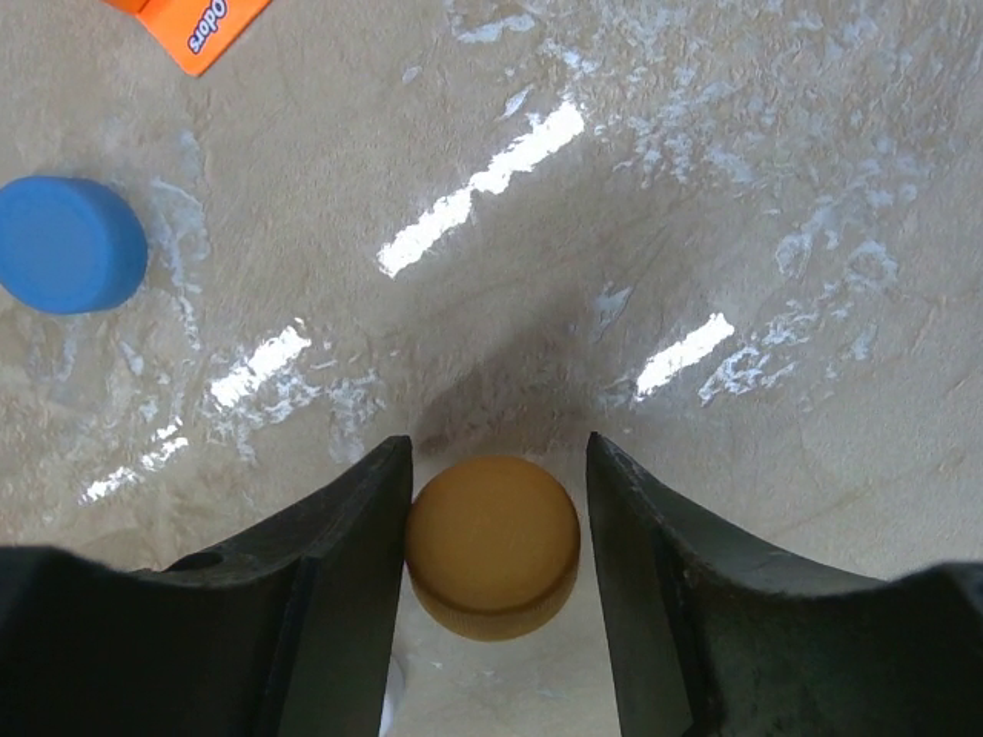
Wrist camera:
Input: Put a dot at the midpoint of the orange packet at x=194, y=29 and the small round orange plastic cap at x=492, y=545: is the small round orange plastic cap at x=492, y=545 to the dot's left or right?
Output: Right.
Input: In the camera's view, which way would the small round orange plastic cap at x=492, y=545 need to slide to line up with the round blue plastic cap at x=69, y=241: left or right?
Output: Left.
Input: If you read the image row by row starting at the top edge, which of the round blue plastic cap at x=69, y=241 or the orange packet at x=194, y=29 comes up first?
Output: The orange packet.
Input: Measuring x from the photo's centre, increasing to the right, is the round blue plastic cap at x=69, y=241's horizontal error positive or negative?
Output: Negative.
